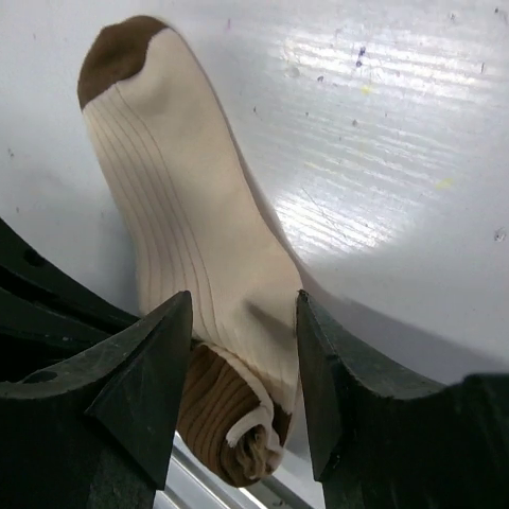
What is the fingertip distance to the brown cuff at 217,398, in m? Reply in plain English.
0.05 m from the fingertips.
